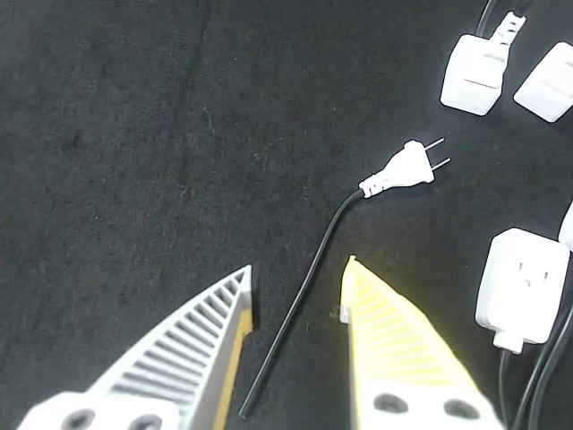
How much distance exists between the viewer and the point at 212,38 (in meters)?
0.263

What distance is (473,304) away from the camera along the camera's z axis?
204 millimetres

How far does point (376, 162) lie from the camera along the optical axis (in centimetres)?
23.4

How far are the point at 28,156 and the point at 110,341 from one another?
11.2cm

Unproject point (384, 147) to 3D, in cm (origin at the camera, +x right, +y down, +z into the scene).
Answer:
(6.3, -3.6, 23.8)

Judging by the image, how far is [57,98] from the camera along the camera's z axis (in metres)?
0.237

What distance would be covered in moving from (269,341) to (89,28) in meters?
0.222

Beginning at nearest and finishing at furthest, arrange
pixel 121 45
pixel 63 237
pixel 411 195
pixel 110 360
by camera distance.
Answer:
pixel 110 360, pixel 63 237, pixel 411 195, pixel 121 45

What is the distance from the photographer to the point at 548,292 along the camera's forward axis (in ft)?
0.616

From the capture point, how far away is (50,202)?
0.211m

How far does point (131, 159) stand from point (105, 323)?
8.7 cm

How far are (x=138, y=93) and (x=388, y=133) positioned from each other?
0.492ft

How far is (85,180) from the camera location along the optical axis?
0.217 meters

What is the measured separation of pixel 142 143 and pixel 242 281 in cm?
14.1

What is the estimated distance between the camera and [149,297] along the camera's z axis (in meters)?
0.194

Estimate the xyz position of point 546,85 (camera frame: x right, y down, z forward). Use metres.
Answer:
(0.158, -0.073, 0.239)

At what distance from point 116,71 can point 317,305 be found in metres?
0.181

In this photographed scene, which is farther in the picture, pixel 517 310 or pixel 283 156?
pixel 283 156

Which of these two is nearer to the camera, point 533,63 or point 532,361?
point 532,361

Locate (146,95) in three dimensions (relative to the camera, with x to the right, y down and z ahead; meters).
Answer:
(-0.077, -0.067, 0.241)

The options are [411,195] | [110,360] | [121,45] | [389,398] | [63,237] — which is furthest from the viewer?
[121,45]

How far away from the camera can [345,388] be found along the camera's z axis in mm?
184

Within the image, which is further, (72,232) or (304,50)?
(304,50)
